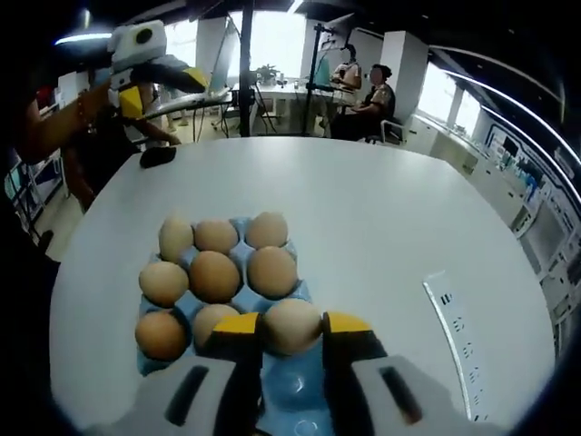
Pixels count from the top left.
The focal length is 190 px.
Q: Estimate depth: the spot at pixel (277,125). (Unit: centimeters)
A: 252.9 centimeters
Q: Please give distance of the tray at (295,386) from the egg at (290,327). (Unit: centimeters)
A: 5.8 centimeters
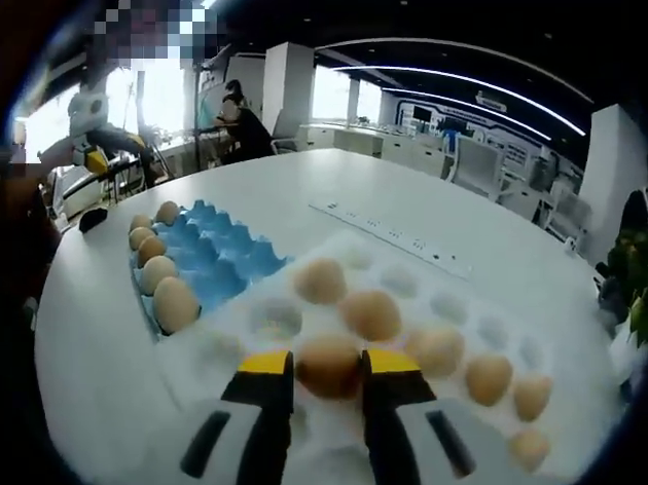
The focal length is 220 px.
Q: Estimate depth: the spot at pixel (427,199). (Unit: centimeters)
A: 48.4 centimeters
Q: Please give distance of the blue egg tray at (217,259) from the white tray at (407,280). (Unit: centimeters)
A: 18.7 centimeters
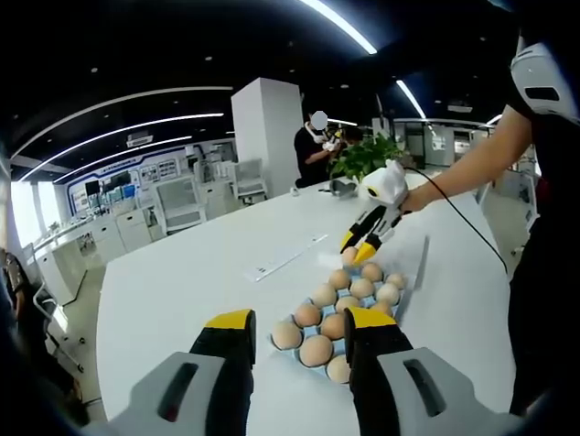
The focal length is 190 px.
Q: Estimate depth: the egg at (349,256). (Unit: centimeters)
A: 35.3 centimeters
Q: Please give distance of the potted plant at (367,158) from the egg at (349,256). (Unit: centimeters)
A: 61.3 centimeters
